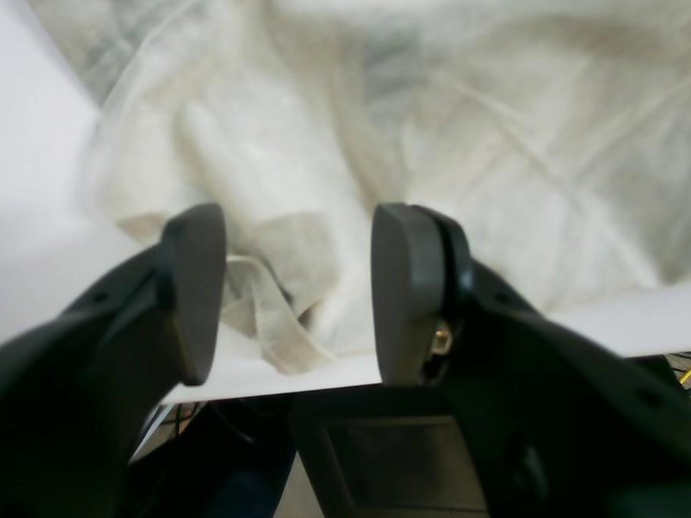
is the spot at <250, 305> further away than 10 centimetres from cam
A. No
B. Yes
Answer:
B.
Hey, which is nearer the camera, the spot at <323, 203> or the spot at <111, 328>?
A. the spot at <323, 203>
B. the spot at <111, 328>
Answer:
B.
How far does the camera sit from the spot at <524, 188>?
A. 59 centimetres
B. 7 centimetres
C. 28 centimetres
D. 14 centimetres
Answer:
D.
Camera distance of the spot at <343, 467>?
A. 40 centimetres
B. 61 centimetres
Answer:
B.
